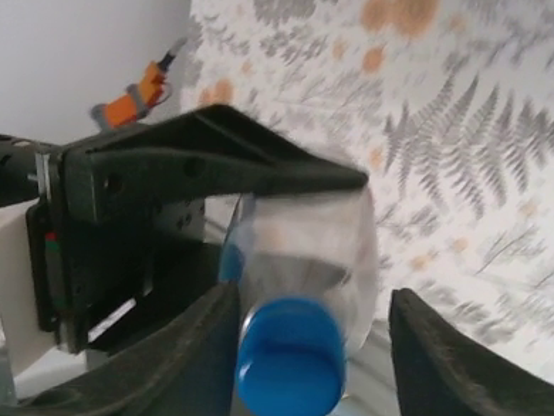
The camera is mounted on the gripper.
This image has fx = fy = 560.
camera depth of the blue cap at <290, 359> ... 145 mm
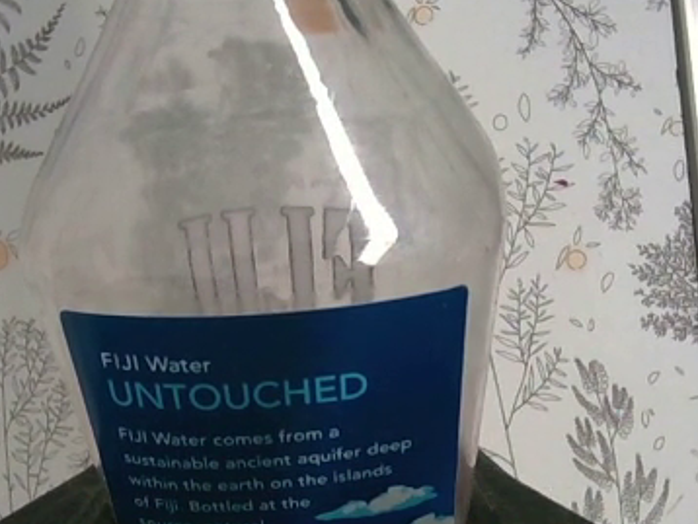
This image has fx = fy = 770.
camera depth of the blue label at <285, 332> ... 72 mm
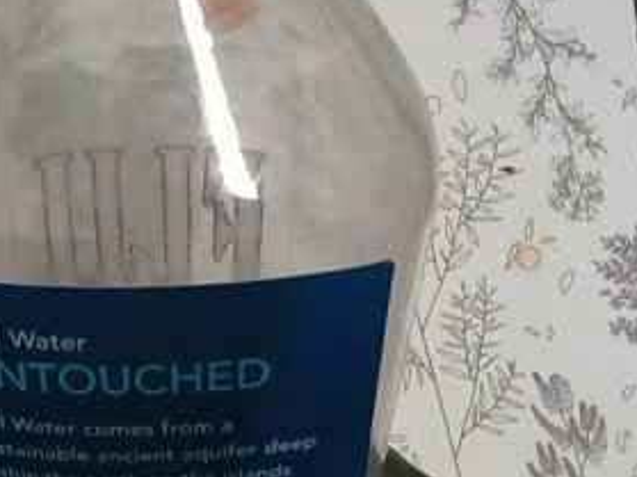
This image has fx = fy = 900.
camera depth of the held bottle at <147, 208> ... 71 mm
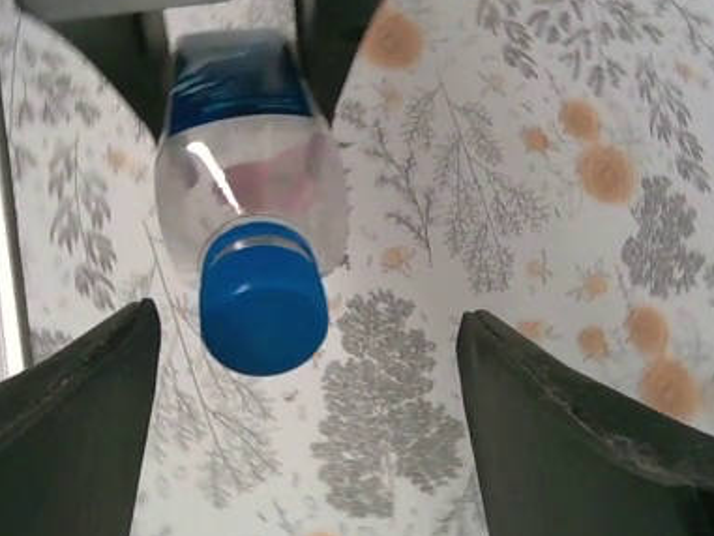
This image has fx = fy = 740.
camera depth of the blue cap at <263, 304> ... 166 mm
